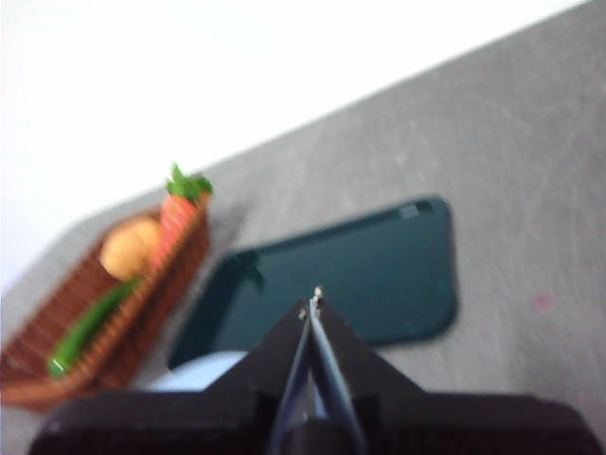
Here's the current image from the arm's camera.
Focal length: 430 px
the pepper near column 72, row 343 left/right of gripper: Left
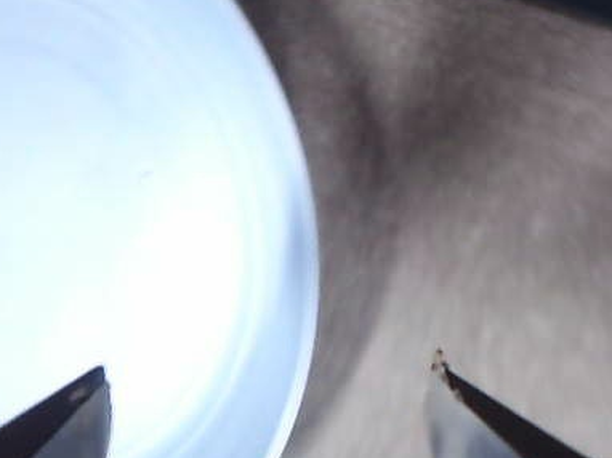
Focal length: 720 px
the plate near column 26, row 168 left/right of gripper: Left
